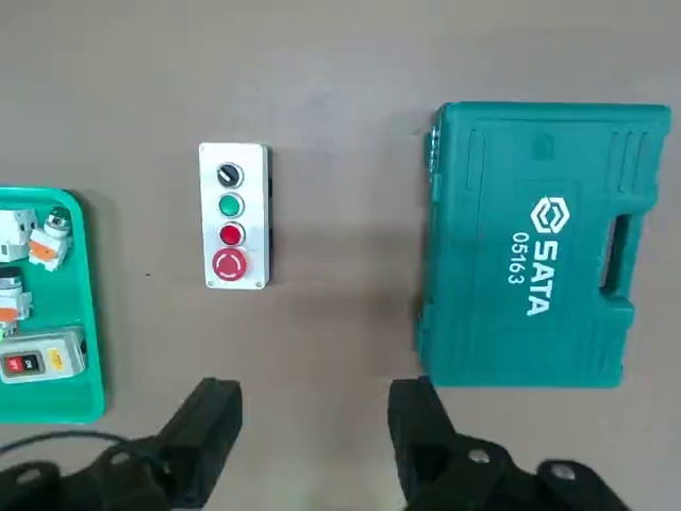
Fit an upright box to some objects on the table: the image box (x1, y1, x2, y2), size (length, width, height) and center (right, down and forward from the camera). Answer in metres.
1. teal plastic tool case: [416, 102, 670, 386]; [0.332, 0.257, 0.074]; [0.230, -0.008, 0.509] m

